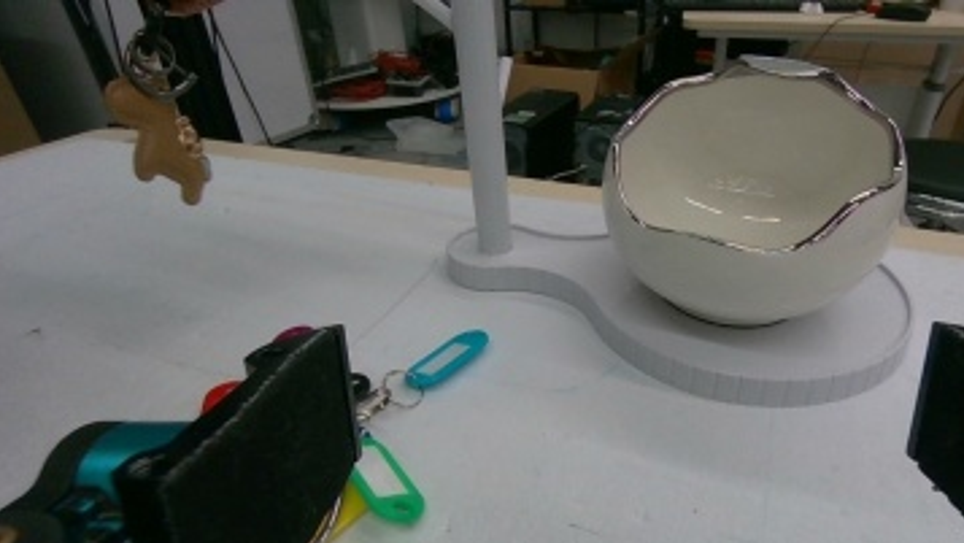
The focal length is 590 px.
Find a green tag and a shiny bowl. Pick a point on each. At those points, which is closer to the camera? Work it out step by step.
Green tag: pixel (395, 503), depth ≈ 20.7 cm
Shiny bowl: pixel (754, 185), depth ≈ 31.0 cm
Depths: 20.7 < 31.0
Closer: green tag
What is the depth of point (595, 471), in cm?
22.6
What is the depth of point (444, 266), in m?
0.358
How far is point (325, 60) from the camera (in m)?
2.589
